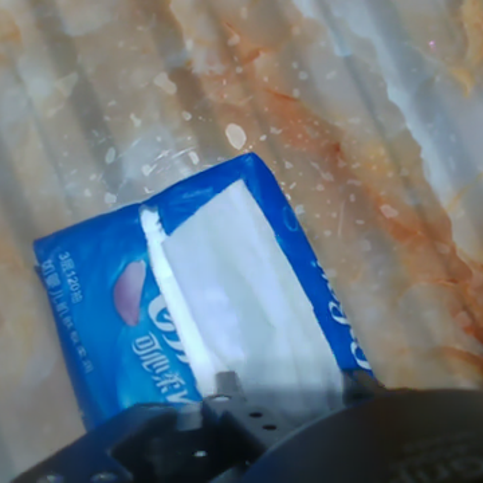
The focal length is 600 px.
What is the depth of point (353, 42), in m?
0.27
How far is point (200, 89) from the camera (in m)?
0.27
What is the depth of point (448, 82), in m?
0.26
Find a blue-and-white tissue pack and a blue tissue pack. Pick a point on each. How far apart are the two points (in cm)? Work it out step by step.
Blue-and-white tissue pack: at (191, 295), depth ≈ 19.8 cm
Blue tissue pack: at (122, 348), depth ≈ 19.6 cm
Offset across the image ≈ 2.8 cm
Depth offset = 19.8 - 19.6 = 0.2 cm
Straight-line distance = sqrt(offset across the image^2 + depth offset^2) = sqrt(2.8^2 + 0.2^2) = 2.8 cm
